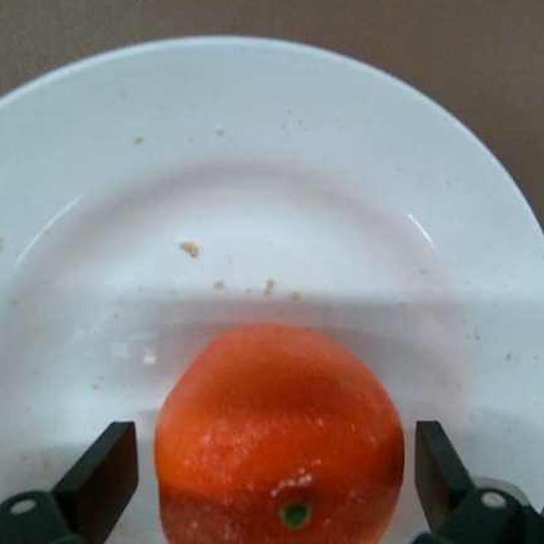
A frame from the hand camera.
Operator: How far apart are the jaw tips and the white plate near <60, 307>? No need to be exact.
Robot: 3 inches.
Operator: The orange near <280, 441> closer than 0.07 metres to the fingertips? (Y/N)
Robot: Y.
